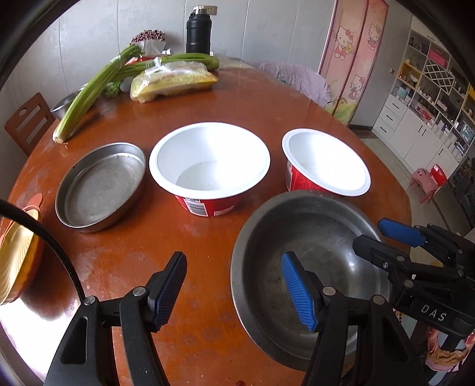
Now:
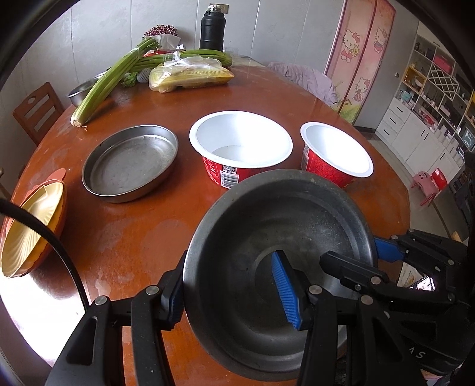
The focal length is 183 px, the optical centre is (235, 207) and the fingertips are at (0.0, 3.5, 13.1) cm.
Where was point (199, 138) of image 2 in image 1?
[161, 160]
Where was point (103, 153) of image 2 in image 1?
[77, 176]
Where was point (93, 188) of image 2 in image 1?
[67, 216]
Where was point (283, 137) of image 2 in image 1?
[260, 151]
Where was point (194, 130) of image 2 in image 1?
[156, 151]
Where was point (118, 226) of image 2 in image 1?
[89, 258]
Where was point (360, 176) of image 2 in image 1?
[352, 194]
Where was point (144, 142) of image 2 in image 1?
[117, 162]
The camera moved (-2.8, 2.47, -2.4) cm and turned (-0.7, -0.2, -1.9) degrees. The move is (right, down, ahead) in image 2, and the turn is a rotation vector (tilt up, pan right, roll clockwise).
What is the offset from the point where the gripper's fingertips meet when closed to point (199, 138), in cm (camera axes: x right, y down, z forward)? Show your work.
Match in image 1: (161, 160)
Lens distortion: too large to triangulate
Depth ≈ 18.4 cm
Right of the camera ≈ -3.9 cm
Down from the camera ≈ -7.5 cm
Offset = (right, down, depth) − fingertips = (-3.9, -7.5, 18.4) − (0.0, 3.5, 13.1) = (-3.9, -11.0, 5.3) cm
Would closing now pinch that exact spot? no
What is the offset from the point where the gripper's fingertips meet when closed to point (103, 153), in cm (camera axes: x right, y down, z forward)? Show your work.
Match in image 1: (77, 176)
Lens distortion: too large to triangulate
Depth ≈ 21.1 cm
Right of the camera ≈ -19.8 cm
Down from the camera ≈ -8.1 cm
Offset = (right, down, depth) − fingertips = (-19.8, -8.1, 21.1) − (0.0, 3.5, 13.1) = (-19.8, -11.6, 8.0) cm
Would closing now pinch that exact spot? no
